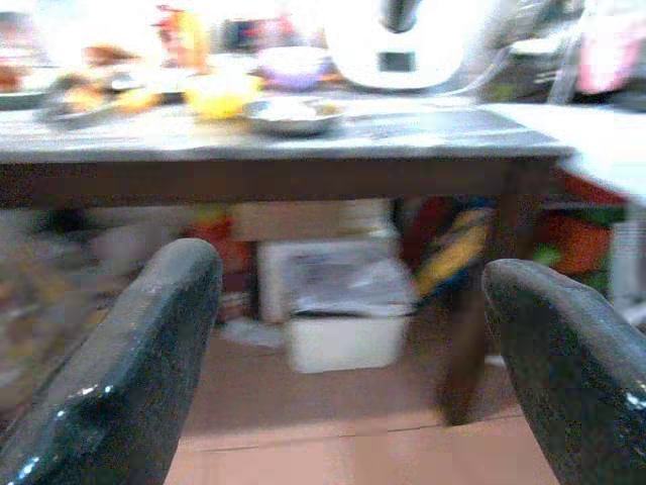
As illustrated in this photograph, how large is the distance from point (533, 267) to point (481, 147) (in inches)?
22.47

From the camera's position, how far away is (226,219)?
3.728ft

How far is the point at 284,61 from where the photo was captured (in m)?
0.866

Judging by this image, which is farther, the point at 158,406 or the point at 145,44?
the point at 145,44

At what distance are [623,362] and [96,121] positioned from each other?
0.716 metres

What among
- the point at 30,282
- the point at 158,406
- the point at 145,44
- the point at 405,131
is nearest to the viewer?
the point at 158,406

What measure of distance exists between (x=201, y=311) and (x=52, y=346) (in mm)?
1116

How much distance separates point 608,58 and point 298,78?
2.136 ft

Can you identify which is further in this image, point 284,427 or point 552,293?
point 284,427

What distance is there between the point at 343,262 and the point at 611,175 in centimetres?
66.1

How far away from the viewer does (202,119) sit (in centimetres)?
66.8

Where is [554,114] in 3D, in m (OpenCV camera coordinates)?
(0.464, -0.256, 0.849)

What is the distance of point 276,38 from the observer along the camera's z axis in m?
0.984

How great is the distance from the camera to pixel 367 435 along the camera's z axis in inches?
38.04

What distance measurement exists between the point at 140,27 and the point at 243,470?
1013mm

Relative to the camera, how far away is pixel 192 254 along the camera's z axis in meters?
0.090

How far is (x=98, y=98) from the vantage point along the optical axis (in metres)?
0.741

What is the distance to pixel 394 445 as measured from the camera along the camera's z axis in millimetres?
950

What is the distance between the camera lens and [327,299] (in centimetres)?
98.6

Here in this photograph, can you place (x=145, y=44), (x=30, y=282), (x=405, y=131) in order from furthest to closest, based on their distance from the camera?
1. (x=30, y=282)
2. (x=145, y=44)
3. (x=405, y=131)

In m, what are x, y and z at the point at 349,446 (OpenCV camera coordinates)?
(0.048, 0.473, 0.942)

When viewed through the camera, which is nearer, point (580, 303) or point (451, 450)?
point (580, 303)

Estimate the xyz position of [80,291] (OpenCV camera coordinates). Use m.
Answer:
(-0.598, 0.125, 0.987)
